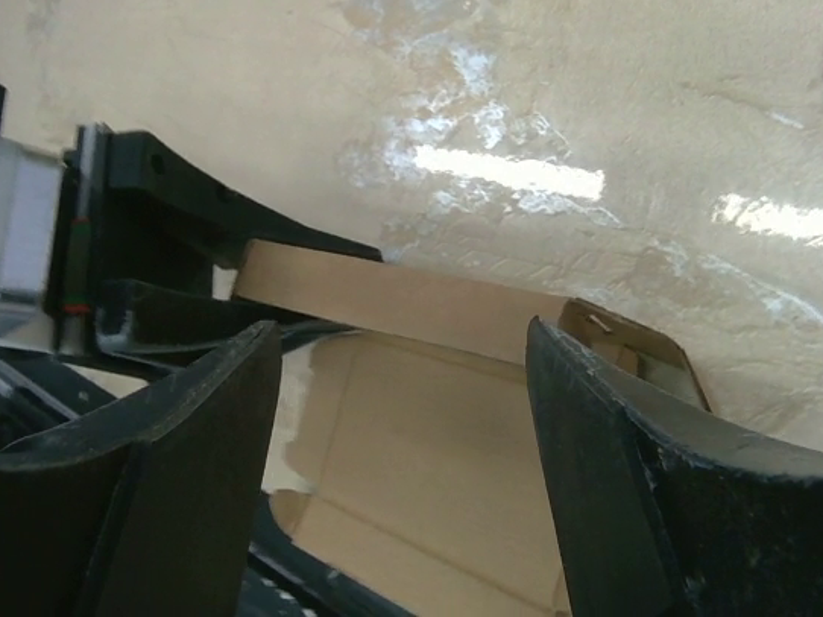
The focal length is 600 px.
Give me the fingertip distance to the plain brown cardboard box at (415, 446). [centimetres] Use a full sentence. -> The distance from the fingertips to the plain brown cardboard box at (415, 446) is 13.5 centimetres.
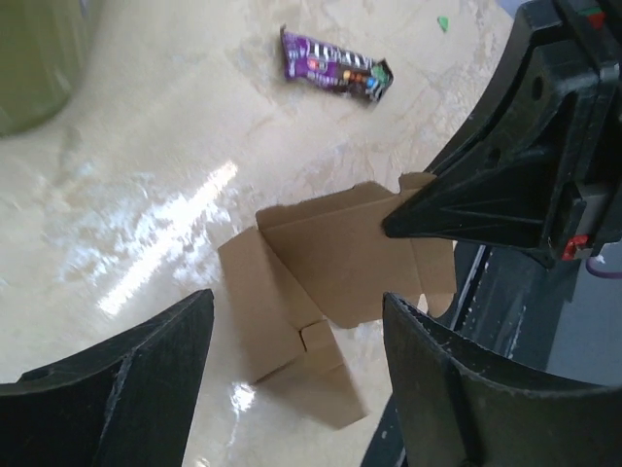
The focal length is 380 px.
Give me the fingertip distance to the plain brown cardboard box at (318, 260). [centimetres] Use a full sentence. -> The distance from the fingertips to the plain brown cardboard box at (318, 260) is 8.4 centimetres.
